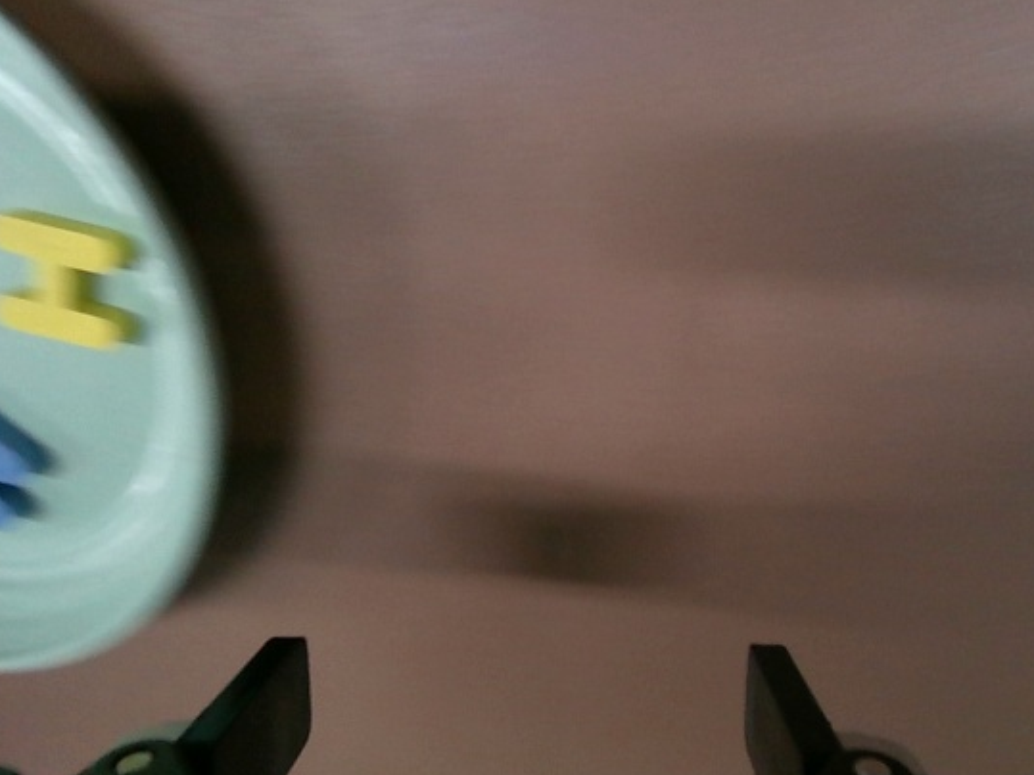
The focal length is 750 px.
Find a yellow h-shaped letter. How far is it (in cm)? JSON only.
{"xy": [66, 279], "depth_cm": 18.1}
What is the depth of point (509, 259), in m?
0.174
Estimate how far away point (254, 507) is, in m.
0.210
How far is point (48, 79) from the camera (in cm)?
15.2
